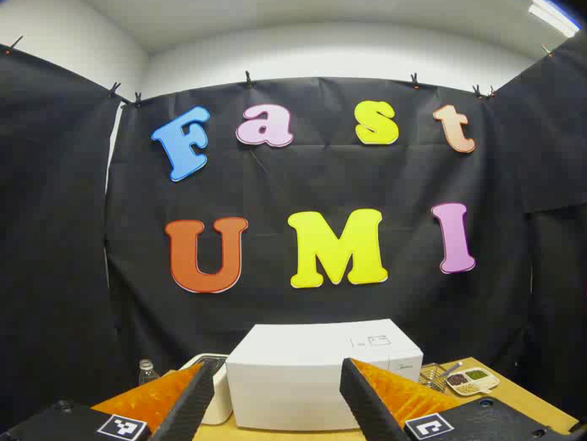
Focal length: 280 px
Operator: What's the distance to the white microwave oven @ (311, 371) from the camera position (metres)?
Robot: 0.423 metres
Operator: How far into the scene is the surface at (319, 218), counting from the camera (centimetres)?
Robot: 91.8 centimetres
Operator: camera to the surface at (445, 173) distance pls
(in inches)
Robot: 36.4 inches
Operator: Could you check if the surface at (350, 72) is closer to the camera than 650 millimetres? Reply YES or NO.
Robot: NO
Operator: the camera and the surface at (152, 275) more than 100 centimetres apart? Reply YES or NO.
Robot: NO
